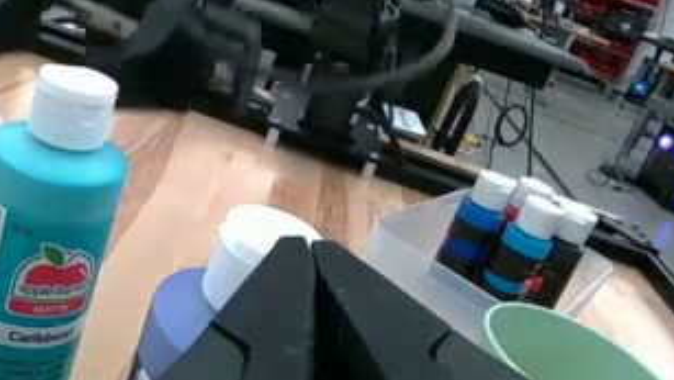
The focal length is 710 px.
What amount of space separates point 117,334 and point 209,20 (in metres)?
0.176

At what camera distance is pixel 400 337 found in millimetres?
74

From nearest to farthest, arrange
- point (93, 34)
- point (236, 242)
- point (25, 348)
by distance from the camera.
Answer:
point (236, 242)
point (25, 348)
point (93, 34)

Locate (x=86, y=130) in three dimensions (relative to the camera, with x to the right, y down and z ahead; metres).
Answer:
(-0.084, -0.020, 0.231)

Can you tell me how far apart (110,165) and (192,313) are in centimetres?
6.1

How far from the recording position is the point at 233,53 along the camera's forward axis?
0.360m

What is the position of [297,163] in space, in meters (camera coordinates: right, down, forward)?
(-0.042, -0.027, 0.725)

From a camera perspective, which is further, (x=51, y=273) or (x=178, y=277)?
(x=178, y=277)

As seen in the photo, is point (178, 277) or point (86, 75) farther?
point (178, 277)

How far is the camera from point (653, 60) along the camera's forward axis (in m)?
4.705

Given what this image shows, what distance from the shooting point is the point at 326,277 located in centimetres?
9.0

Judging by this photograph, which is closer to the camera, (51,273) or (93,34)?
(51,273)

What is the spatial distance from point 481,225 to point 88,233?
362 mm

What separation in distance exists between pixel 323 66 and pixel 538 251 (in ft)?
1.017

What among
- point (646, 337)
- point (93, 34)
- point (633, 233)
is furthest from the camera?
point (633, 233)

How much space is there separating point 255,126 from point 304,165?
7.9cm

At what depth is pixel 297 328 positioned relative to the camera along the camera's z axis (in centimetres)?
7.5

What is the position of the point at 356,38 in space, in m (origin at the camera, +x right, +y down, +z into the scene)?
(0.018, -0.149, 0.703)

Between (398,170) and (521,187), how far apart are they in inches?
9.66

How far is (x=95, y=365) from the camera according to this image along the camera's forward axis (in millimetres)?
353

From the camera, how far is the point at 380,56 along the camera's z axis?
27.80 inches

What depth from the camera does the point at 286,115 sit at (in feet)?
2.532

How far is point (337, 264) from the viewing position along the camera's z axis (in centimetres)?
9.4
